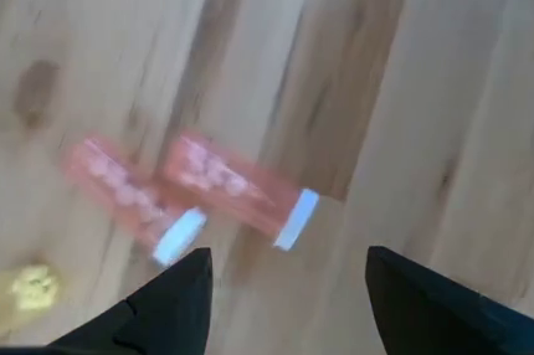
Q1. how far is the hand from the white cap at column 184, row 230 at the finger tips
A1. 6.5 cm

